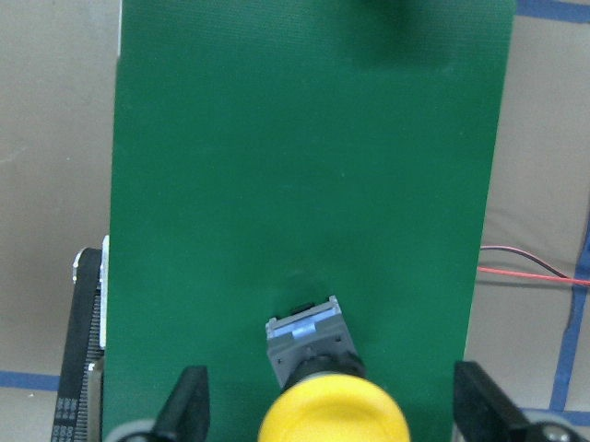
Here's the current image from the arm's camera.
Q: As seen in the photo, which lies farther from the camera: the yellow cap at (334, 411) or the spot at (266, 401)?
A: spot at (266, 401)
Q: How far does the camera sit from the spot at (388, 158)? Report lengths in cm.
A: 16.8
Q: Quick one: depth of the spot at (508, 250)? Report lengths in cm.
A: 25.0
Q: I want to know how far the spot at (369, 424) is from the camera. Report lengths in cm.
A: 13.0
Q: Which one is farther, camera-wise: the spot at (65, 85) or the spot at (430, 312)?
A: spot at (65, 85)
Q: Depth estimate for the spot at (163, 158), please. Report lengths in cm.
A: 16.5
